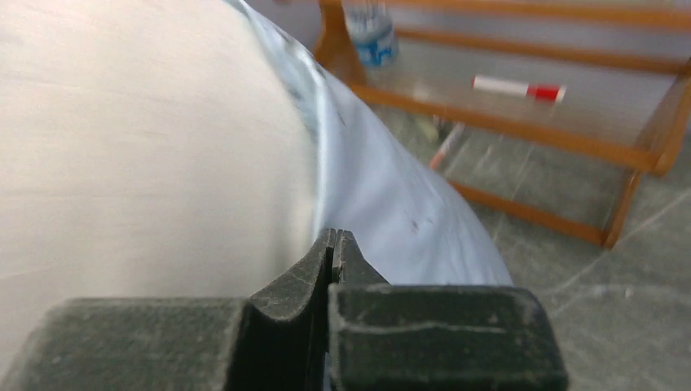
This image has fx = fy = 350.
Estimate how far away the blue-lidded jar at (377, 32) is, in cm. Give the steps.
True size ≈ 6.1 cm
Endpoints: (351, 39), (393, 28)
Size in the image = √((393 − 351)² + (39 − 28)²) = 43 px
Distance = focal length × true size / size in the image = 350 × 6.1 / 43 = 49.7 cm
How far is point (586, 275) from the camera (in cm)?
46.9
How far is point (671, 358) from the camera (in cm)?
40.7
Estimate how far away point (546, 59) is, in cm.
45.6
